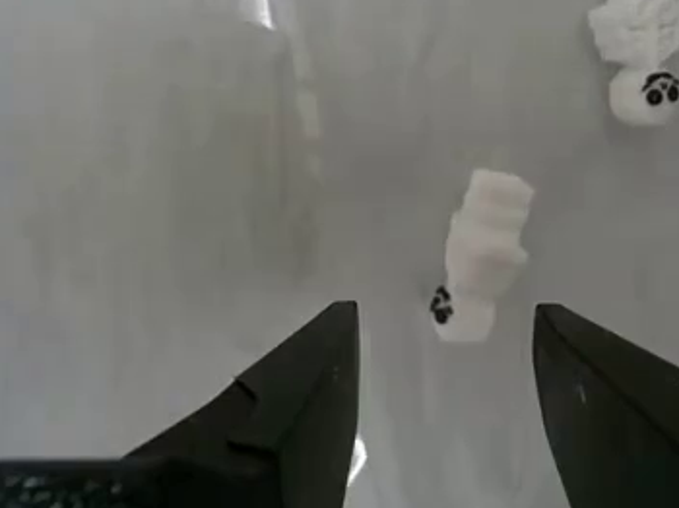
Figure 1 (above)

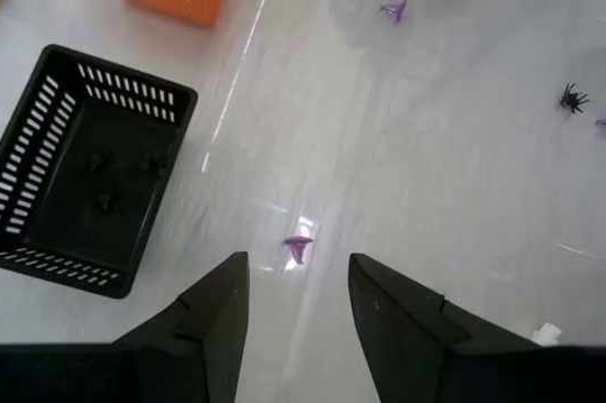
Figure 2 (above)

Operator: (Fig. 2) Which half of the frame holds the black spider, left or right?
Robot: Right.
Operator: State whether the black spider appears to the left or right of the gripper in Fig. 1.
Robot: Right.
